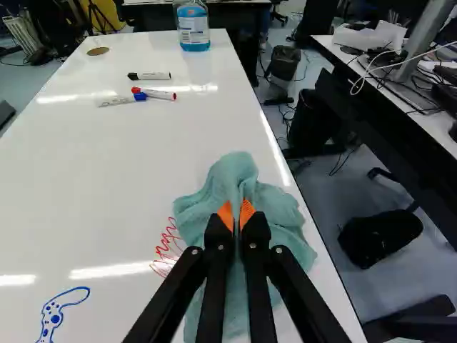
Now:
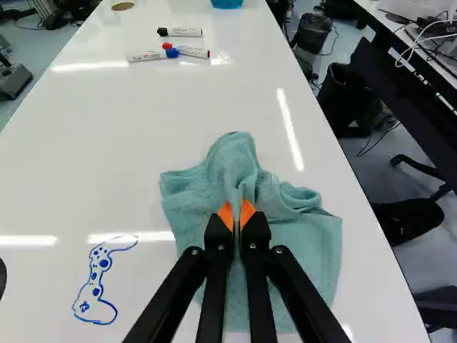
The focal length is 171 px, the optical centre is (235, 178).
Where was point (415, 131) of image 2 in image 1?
[376, 150]
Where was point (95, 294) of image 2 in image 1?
out of view
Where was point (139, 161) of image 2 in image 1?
[98, 208]
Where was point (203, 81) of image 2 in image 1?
[169, 121]
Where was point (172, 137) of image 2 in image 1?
[134, 180]
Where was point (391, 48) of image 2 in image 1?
[348, 77]
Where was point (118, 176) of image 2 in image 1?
[75, 225]
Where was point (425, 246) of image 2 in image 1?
[411, 256]
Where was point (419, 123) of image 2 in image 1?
[379, 144]
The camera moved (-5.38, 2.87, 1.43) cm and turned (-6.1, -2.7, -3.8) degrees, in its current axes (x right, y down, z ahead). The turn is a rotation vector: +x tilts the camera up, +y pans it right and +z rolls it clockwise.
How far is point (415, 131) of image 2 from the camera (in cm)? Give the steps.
In image 1: (376, 150)
Lens distortion: too large to triangulate
Estimated depth ≈ 53.0 cm
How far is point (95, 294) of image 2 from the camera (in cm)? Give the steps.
In image 1: out of view, so can't triangulate
Estimated depth ≈ 17.6 cm
